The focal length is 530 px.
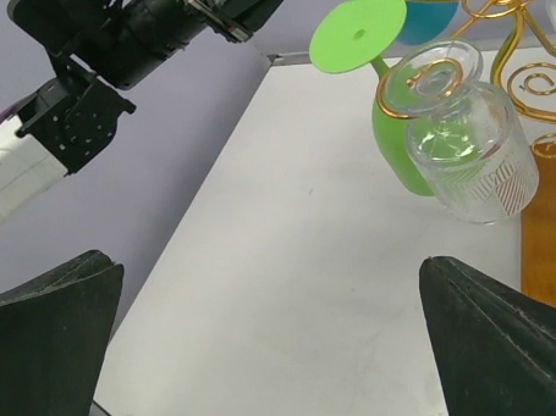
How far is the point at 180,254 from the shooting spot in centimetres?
93.4

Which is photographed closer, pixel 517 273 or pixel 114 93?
pixel 114 93

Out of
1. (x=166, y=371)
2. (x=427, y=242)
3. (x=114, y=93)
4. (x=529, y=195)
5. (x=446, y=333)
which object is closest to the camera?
(x=446, y=333)

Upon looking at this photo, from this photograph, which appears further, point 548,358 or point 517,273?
point 517,273

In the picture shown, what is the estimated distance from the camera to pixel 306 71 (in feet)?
3.300

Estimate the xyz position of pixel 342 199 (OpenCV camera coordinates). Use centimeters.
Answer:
(9.5, -1.3, 77.6)

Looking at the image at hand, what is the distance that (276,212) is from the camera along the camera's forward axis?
33.26 inches

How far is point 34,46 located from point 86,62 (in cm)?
43.0

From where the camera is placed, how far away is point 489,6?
35.0cm

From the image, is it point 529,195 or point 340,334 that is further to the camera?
point 340,334

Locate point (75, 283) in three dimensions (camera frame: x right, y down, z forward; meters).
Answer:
(-0.045, 0.017, 0.116)

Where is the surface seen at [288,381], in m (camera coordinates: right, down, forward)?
(0.014, 0.218, 0.666)

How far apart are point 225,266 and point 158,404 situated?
0.743ft

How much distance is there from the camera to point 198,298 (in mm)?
846

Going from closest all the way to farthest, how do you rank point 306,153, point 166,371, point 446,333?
point 446,333, point 166,371, point 306,153

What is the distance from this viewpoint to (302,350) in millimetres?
679

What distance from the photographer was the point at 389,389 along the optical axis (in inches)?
23.02

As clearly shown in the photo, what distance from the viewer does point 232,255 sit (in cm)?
85.0

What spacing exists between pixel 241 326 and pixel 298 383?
0.456 feet

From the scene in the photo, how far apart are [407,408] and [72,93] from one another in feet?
1.491

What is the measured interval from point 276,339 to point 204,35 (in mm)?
629

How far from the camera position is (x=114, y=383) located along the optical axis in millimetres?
855

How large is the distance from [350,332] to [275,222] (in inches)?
9.52
